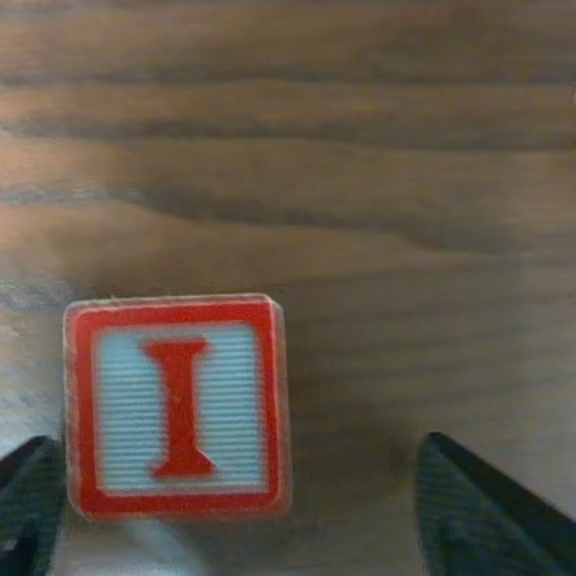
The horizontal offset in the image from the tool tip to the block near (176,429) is 0.7 centimetres left.
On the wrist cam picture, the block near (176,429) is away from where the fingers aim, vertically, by 2.3 centimetres up.
